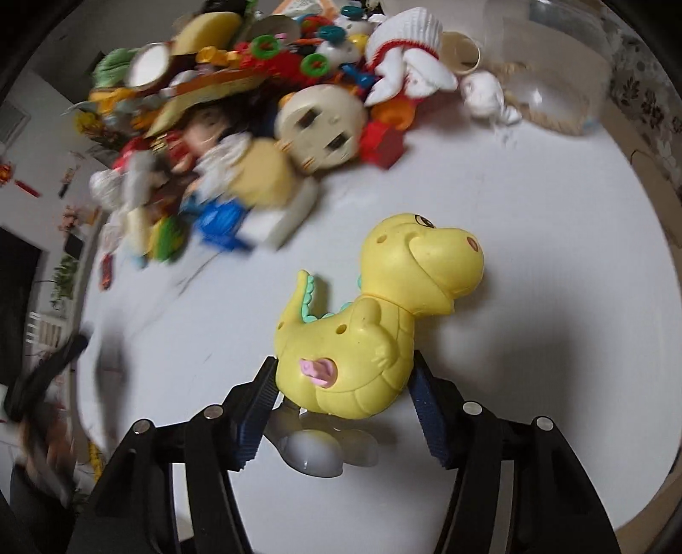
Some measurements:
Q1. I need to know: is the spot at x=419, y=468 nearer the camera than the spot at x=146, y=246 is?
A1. Yes.

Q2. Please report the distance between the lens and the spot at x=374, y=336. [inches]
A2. 3.3 inches.

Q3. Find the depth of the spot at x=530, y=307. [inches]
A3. 4.4 inches.

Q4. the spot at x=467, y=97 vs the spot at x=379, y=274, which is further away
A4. The spot at x=467, y=97.

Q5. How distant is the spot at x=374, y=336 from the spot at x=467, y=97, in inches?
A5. 7.6 inches.

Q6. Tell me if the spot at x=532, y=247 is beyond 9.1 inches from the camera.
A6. No.

